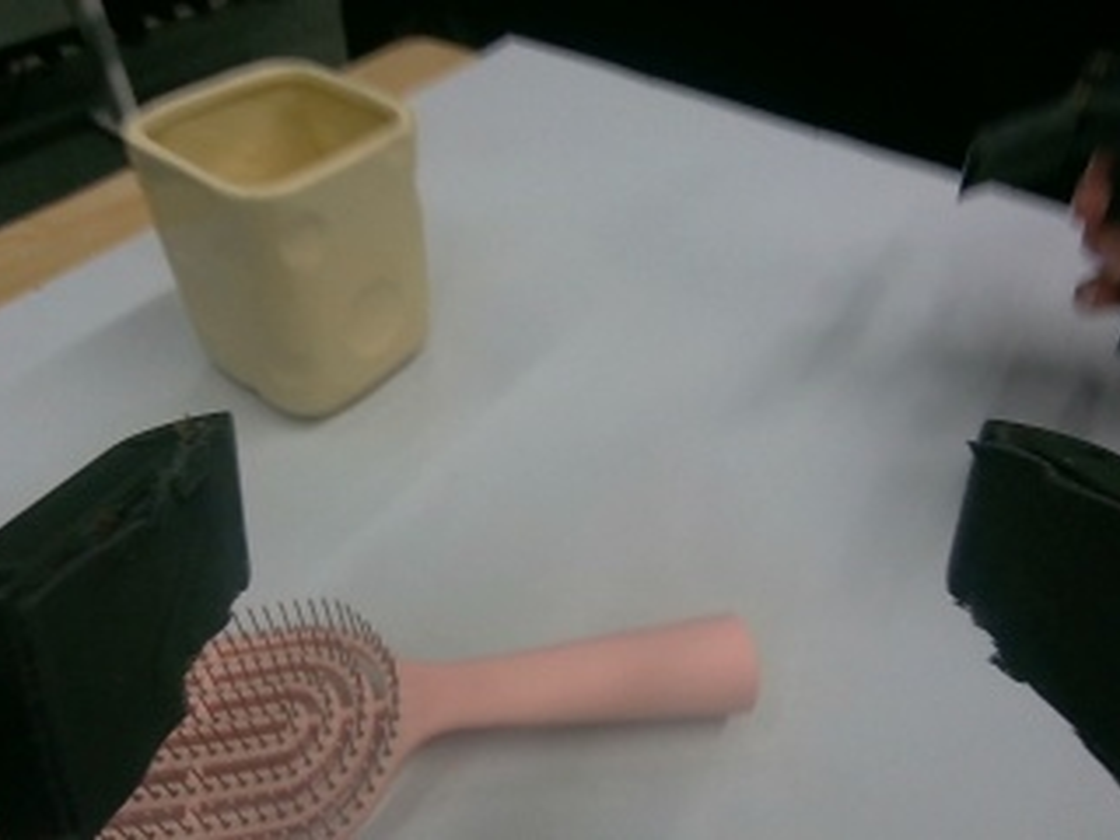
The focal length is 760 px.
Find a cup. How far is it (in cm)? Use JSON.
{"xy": [285, 239], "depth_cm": 25.0}
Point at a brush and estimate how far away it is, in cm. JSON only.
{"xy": [558, 680], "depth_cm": 22.4}
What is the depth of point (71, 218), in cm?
45.4
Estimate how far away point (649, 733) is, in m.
0.239
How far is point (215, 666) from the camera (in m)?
0.237
